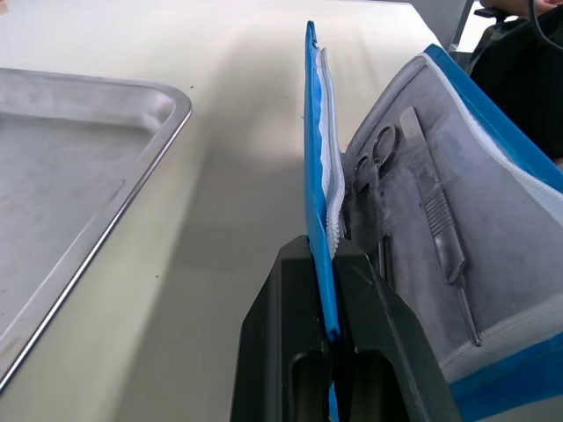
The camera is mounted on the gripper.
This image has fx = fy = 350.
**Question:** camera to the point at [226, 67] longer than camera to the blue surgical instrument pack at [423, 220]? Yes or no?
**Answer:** Yes

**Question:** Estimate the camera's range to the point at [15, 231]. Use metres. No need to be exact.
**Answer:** The depth is 0.18m.

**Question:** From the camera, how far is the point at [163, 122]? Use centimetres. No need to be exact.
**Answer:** Looks like 24cm.

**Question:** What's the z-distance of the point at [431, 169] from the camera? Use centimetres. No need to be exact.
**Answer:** Somewhere near 13cm.

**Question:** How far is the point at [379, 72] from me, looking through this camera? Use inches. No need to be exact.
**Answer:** Approximately 13in.

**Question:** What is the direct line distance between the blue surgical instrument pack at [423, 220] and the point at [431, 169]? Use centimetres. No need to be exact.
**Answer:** It comes to 2cm.

